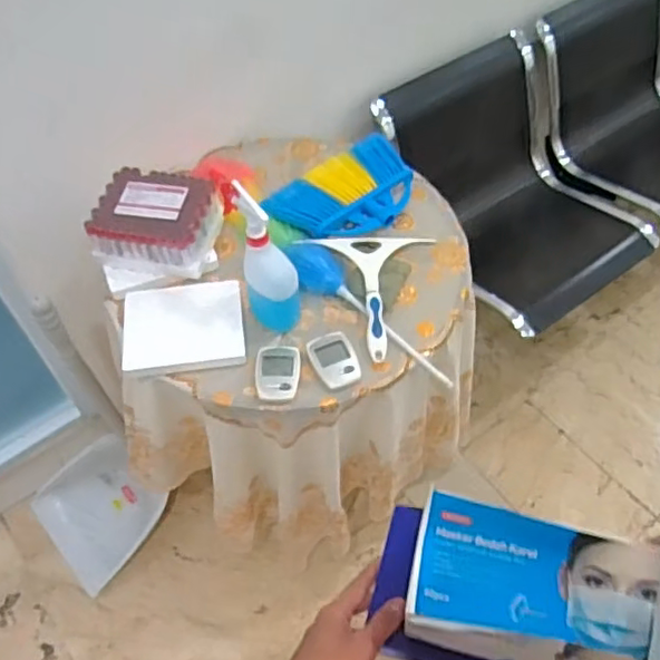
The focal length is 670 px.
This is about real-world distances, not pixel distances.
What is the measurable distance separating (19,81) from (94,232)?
1.105 ft

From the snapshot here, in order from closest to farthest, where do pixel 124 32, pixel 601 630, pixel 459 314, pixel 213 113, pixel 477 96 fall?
pixel 601 630
pixel 459 314
pixel 124 32
pixel 213 113
pixel 477 96

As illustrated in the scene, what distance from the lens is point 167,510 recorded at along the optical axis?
157.2 cm

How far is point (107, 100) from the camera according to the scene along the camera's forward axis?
3.975 feet

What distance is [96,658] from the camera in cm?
138.9

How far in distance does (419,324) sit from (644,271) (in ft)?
3.83

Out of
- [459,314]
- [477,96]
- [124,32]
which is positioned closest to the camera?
[459,314]

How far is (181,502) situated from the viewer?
1574mm

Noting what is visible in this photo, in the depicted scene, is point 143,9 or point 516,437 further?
point 516,437

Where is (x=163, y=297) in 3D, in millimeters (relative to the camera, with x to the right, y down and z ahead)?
(-256, -50, 1024)

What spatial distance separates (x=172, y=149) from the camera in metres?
1.30

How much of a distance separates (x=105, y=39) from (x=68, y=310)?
1.619 ft

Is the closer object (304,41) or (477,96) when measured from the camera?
(304,41)

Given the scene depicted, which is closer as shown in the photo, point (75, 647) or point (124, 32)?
point (124, 32)

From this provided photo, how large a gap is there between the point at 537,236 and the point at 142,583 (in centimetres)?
125.1

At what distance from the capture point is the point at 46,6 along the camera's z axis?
109.8 centimetres

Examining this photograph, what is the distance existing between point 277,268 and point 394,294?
206mm

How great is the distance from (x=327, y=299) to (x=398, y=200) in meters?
0.24

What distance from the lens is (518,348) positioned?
1766 mm

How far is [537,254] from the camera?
169.2 centimetres

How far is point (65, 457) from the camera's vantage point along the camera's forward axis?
165.0 cm

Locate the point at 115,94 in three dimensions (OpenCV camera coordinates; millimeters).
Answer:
(-391, -429, 1215)

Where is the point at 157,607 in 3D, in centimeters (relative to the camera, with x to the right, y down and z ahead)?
(-37.4, 60.2, 145.0)
